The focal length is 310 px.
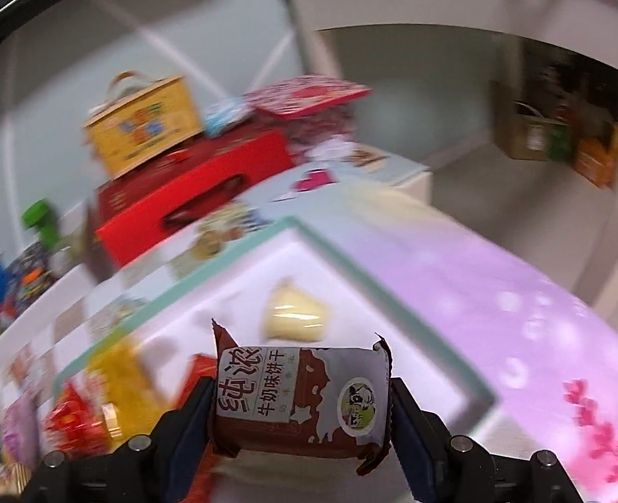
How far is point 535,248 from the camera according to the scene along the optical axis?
83.6 centimetres

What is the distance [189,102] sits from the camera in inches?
20.08

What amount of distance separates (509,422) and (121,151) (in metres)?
0.640

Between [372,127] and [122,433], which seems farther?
[372,127]

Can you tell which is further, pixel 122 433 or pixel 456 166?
pixel 456 166

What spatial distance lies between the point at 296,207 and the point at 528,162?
56.97 inches

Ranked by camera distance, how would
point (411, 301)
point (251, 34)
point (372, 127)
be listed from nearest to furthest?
point (411, 301) < point (251, 34) < point (372, 127)

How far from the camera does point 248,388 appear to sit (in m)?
0.103

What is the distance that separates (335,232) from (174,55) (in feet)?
1.811

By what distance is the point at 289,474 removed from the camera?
140 mm

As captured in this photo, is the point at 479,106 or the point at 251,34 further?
the point at 479,106

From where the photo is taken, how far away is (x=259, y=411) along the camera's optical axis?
0.315 ft

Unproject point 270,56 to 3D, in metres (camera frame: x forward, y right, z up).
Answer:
(0.644, -0.084, 0.475)

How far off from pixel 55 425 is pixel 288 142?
1.812 feet

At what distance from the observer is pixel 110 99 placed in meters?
0.466

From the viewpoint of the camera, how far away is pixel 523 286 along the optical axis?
210 millimetres

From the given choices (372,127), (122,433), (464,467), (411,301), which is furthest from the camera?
(372,127)

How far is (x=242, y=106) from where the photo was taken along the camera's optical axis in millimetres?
520

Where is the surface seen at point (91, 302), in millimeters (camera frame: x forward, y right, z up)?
(313, -267, -53)

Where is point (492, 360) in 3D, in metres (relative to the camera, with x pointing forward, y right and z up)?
(0.172, 0.124, -0.067)

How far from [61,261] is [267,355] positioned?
0.451 metres

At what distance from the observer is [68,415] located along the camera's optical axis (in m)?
0.160

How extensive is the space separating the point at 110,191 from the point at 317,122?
1.347ft
